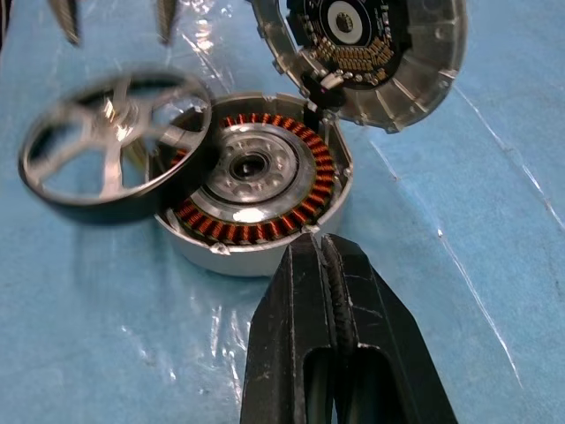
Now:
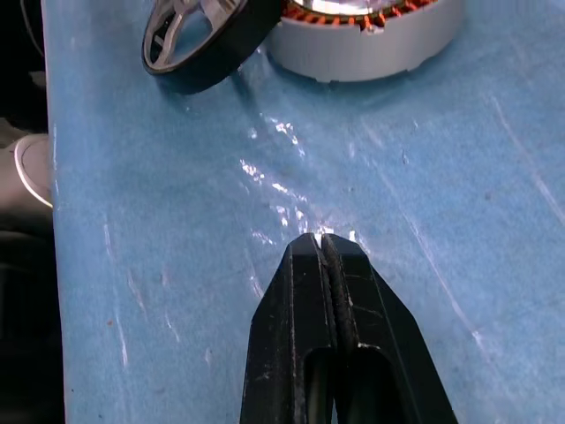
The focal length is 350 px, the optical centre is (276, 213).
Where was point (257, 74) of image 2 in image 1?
[149, 247]
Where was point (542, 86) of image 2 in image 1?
hidden
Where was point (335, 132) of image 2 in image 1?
[203, 326]
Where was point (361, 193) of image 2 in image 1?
[211, 401]
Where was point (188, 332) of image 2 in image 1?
out of view
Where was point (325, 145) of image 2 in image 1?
[191, 339]
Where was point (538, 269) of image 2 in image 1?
out of view
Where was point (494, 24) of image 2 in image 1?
[367, 229]
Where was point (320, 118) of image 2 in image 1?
[194, 307]
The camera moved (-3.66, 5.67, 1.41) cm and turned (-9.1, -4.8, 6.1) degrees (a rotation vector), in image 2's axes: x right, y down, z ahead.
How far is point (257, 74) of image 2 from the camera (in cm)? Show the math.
In image 1: (149, 247)
Lens distortion: small
Corrected for the turn = (149, 247) rotated by (9.1, 4.8, -6.1) degrees = (183, 203)
Disparity in y = 203 - 74 = 129 px
Pixels from centre = 203 - 213 = -10 px
Depth = (focal length * move down - pixels from centre * move ahead) / disparity = (350 * 5.67 - (-10) * 1.41) / 129 = (1984.5 - (-14.1)) / 129 = 1998.6 / 129 = 15.5 cm
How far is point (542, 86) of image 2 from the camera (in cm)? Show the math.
In image 1: hidden, so can't triangulate
Estimated depth ≈ 12.9 cm
